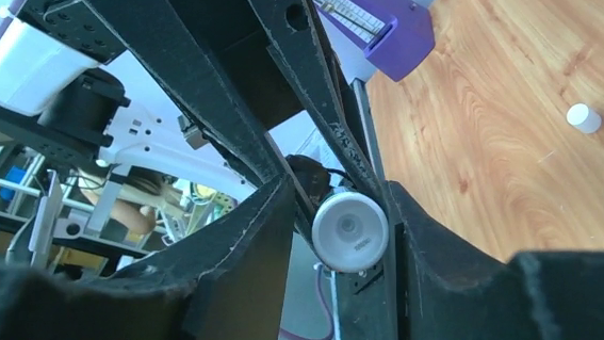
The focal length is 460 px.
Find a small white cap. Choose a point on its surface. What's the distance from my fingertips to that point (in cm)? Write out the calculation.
Where the fingertips would meet: pixel (335, 186), depth ~ 14.9 cm
Small white cap: pixel (583, 117), depth ~ 38.3 cm
Forward = object depth - fingertip depth = 38.3 - 14.9 = 23.4 cm
Right of the fingertips ~ 19.9 cm
Down from the fingertips ~ -2.9 cm
Straight-line distance = sqrt(forward**2 + right**2 + down**2) = sqrt(23.4**2 + 19.9**2 + (-2.9)**2) = 30.9 cm
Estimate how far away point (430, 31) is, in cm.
69.1
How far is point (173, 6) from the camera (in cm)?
15.9
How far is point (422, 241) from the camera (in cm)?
8.9
